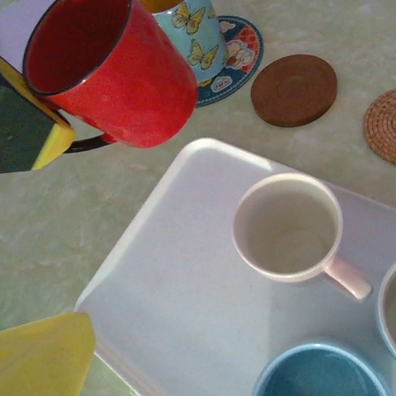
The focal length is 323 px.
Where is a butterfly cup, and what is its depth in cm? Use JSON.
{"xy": [191, 33], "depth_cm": 38.9}
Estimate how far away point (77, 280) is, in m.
0.383
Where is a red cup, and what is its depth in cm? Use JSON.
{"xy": [113, 74], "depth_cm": 18.5}
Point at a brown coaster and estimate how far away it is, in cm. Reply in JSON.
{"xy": [294, 90], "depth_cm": 40.5}
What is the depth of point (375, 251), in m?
0.305
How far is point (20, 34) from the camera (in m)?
0.572
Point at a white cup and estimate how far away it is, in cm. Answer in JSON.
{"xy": [287, 226], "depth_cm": 31.9}
